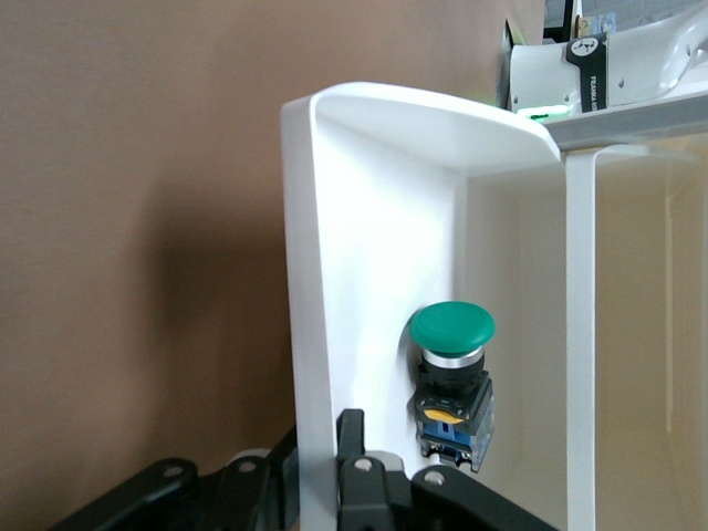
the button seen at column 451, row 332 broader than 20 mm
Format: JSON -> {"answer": true}
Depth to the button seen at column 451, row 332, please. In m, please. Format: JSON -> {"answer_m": 0.200}
